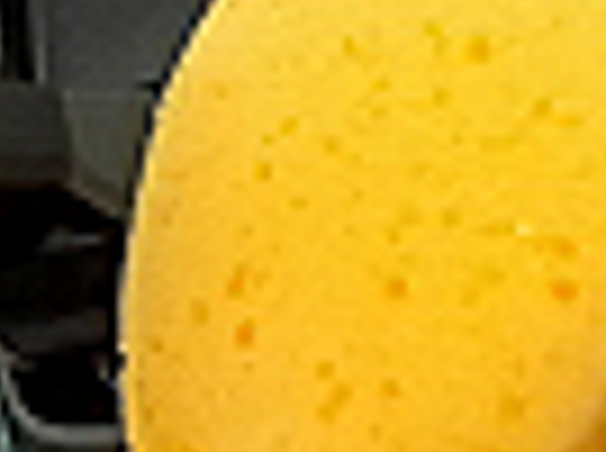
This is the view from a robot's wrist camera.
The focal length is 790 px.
- the spot at [40, 13] depth (centimetres): 50.8
- the spot at [13, 393] depth (centimetres): 43.0
- the spot at [13, 420] depth (centimetres): 46.0
- the spot at [104, 4] depth (centimetres): 49.1
- the spot at [113, 31] depth (centimetres): 48.6
- distance the spot at [13, 420] to the spot at [104, 4] (centimetres): 25.8
